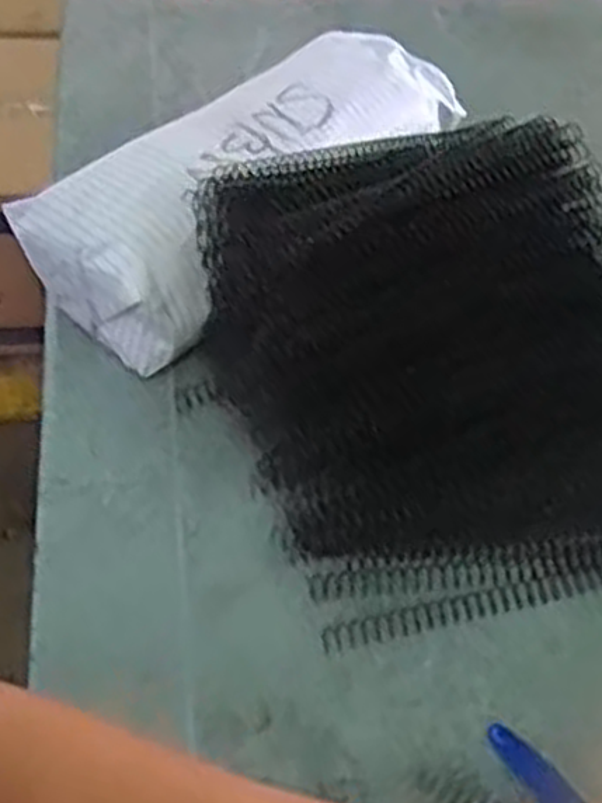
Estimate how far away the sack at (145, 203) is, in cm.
63.5
